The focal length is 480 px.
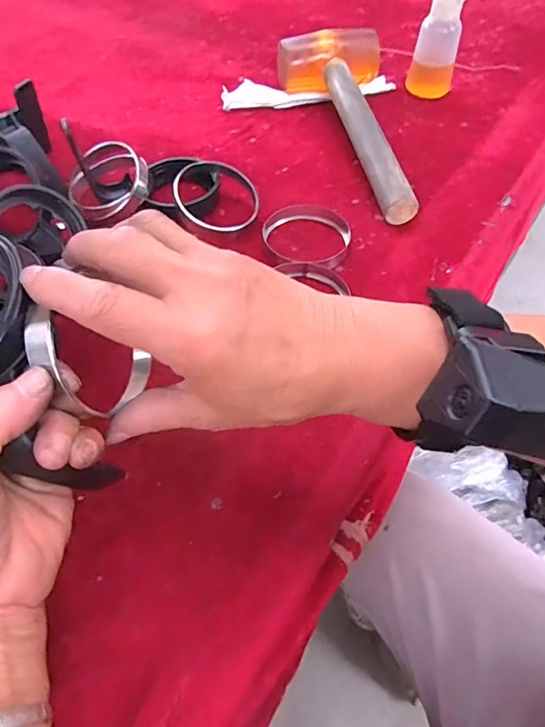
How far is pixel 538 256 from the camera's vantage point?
1546 millimetres

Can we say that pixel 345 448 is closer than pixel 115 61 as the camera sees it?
Yes

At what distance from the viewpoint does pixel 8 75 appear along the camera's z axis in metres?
0.580

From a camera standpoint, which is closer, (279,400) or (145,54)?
(279,400)

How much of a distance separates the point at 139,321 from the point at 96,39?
65.4 centimetres

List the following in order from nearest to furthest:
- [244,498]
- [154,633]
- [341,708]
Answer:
[154,633] → [244,498] → [341,708]

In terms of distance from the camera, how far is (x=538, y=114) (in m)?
0.539

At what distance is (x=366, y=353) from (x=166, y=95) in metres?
0.500

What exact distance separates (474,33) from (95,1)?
56.4 centimetres

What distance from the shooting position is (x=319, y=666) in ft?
2.754

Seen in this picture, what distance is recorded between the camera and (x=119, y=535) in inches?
10.35

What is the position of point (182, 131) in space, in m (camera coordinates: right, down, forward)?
(-0.096, -0.245, 0.510)

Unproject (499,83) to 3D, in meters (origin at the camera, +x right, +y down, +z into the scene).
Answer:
(0.276, -0.339, 0.584)

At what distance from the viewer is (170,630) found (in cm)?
23.5

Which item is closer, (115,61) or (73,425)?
(73,425)

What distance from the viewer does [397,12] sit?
2.302 ft

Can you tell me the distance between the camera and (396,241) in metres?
0.408

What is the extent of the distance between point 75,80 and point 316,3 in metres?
0.395

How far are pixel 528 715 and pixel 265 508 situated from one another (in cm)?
23.9

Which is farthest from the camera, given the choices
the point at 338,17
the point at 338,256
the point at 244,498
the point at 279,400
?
the point at 338,17

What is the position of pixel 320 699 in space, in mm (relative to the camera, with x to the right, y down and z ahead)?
(82, 573, 821)

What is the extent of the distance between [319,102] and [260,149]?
0.110 m

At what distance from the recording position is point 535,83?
1.900 feet
